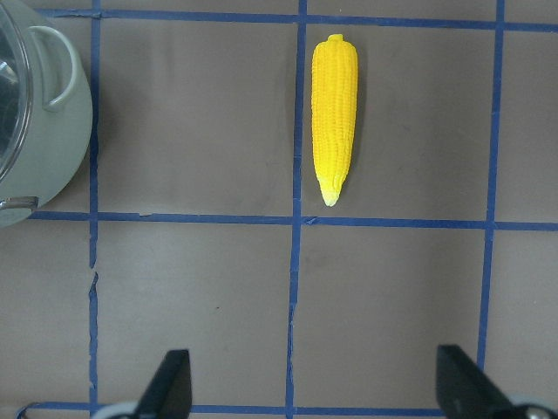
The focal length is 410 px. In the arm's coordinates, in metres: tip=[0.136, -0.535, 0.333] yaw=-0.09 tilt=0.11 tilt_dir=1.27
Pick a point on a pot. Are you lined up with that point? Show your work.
Pot: pixel (45, 95)
Where the gripper would land: (287, 258)
Gap right in the picture ≈ -0.215 m
Gap up in the picture ≈ 0.164 m
Picture right, in the arm's axes = (cos(yaw), sin(yaw)) = (cos(-0.09), sin(-0.09)) = (0.996, -0.090)
Picture up, in the arm's axes = (-sin(yaw), cos(yaw)) = (0.090, 0.996)
Move = gap right * picture right + gap up * picture up = -0.215 * (0.996, -0.090) + 0.164 * (0.090, 0.996) = (-0.199, 0.183) m
Target = tip + move = (0.136, -0.535) + (-0.199, 0.183) = (-0.063, -0.352) m
Distance to move = sqrt((-0.199)^2 + 0.183^2) = 0.270 m
Lined up (within 0.02 m)? 0.270 >= 0.02, so no
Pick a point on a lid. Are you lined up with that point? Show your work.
Lid: pixel (16, 58)
Where the gripper would land: (287, 258)
Gap right in the picture ≈ -0.233 m
Gap up in the picture ≈ 0.193 m
Picture right, in the arm's axes = (cos(yaw), sin(yaw)) = (cos(-0.09), sin(-0.09)) = (0.996, -0.090)
Picture up, in the arm's axes = (-sin(yaw), cos(yaw)) = (0.090, 0.996)
Move = gap right * picture right + gap up * picture up = -0.233 * (0.996, -0.090) + 0.193 * (0.090, 0.996) = (-0.215, 0.213) m
Target = tip + move = (0.136, -0.535) + (-0.215, 0.213) = (-0.079, -0.322) m
Distance to move = sqrt((-0.215)^2 + 0.213^2) = 0.303 m
Lined up (within 0.02 m)? 0.303 >= 0.02, so no
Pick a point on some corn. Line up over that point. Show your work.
Corn: pixel (334, 60)
Where the gripper would land: (287, 258)
Gap right in the picture ≈ 0.054 m
Gap up in the picture ≈ 0.219 m
Picture right, in the arm's axes = (cos(yaw), sin(yaw)) = (cos(-0.09), sin(-0.09)) = (0.996, -0.090)
Picture up, in the arm's axes = (-sin(yaw), cos(yaw)) = (0.090, 0.996)
Move = gap right * picture right + gap up * picture up = 0.054 * (0.996, -0.090) + 0.219 * (0.090, 0.996) = (0.073, 0.213) m
Target = tip + move = (0.136, -0.535) + (0.073, 0.213) = (0.209, -0.322) m
Distance to move = sqrt(0.073^2 + 0.213^2) = 0.225 m
Already lined up (within 0.02 m)? 0.225 >= 0.02, so no
